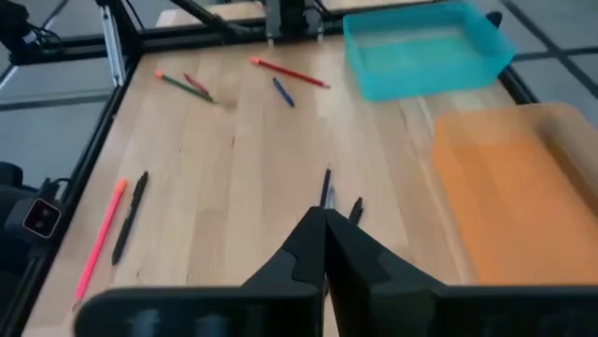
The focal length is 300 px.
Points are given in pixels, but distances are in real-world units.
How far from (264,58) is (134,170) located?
1.117 ft

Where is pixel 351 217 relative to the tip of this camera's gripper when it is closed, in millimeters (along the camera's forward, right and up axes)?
(295, 63, -47)

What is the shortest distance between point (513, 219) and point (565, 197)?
8.3cm

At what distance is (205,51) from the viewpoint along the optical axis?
668 millimetres

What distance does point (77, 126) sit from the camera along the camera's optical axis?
6.222 feet

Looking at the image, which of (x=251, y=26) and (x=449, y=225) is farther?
(x=251, y=26)

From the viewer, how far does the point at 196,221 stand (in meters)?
0.422

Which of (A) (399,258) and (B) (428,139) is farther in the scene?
(B) (428,139)

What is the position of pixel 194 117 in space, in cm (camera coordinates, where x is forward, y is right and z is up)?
(54.7, -18.5, 9.2)

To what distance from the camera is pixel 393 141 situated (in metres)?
0.478

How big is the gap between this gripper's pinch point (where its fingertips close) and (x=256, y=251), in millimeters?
302

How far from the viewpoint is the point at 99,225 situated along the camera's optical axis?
432 mm

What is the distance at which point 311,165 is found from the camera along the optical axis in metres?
0.465

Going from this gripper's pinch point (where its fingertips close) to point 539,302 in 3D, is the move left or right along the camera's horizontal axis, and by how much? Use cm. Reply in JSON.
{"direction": "right", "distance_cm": 1.7}

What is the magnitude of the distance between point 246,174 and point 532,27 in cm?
254.8

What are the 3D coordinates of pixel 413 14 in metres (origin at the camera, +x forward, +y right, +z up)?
(0.602, 0.234, 0.309)

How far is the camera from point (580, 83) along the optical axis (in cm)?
169.9

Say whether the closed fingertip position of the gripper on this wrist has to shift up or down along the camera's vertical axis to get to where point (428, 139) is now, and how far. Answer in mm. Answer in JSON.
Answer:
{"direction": "up", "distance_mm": 63}

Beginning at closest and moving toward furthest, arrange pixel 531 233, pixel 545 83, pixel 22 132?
pixel 531 233 → pixel 545 83 → pixel 22 132

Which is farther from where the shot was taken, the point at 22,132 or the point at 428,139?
the point at 22,132

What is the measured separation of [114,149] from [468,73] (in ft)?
2.023

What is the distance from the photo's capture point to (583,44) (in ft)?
6.364

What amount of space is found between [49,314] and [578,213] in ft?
2.208

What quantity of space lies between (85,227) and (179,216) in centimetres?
13.9

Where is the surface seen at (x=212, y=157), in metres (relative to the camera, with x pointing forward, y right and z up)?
(0.488, -0.136, 0.017)

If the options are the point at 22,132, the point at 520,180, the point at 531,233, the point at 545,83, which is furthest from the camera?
the point at 22,132

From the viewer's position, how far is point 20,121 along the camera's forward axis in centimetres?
197.3
